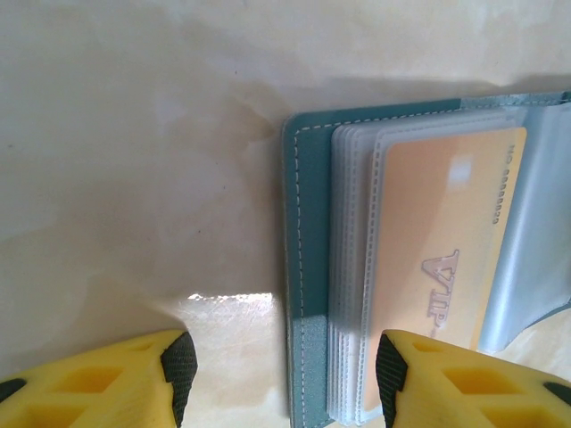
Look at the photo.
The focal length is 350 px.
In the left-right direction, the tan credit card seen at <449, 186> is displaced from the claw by 4 cm to the right.
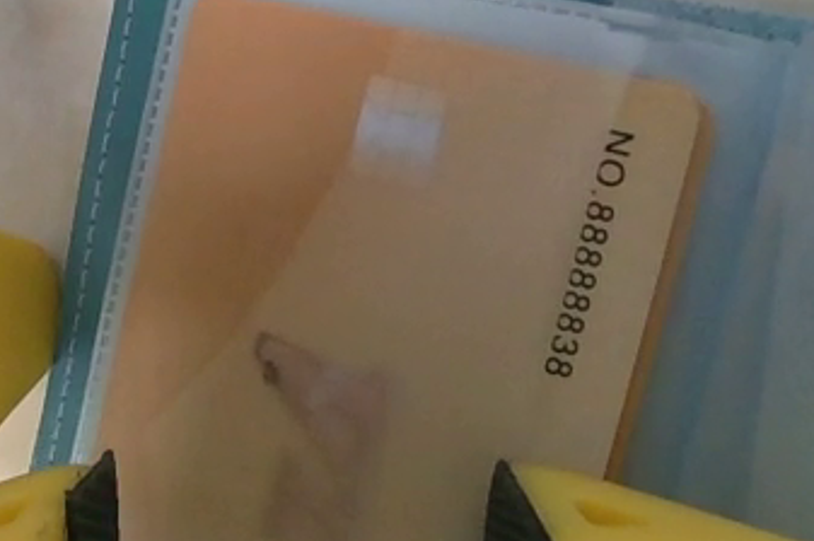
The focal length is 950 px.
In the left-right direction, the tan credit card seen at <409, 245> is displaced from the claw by 1 cm to the right.
